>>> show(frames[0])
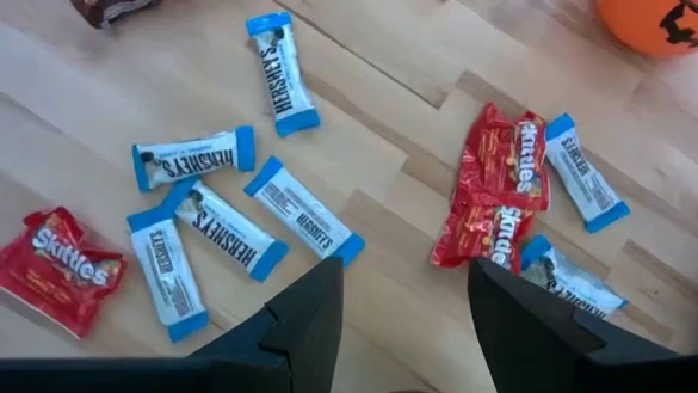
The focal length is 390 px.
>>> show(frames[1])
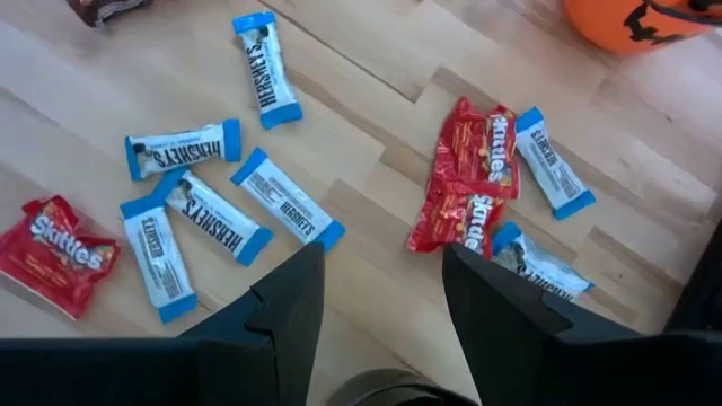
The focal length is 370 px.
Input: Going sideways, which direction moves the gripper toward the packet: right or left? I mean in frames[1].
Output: Left.
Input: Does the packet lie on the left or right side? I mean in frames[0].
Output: Left.
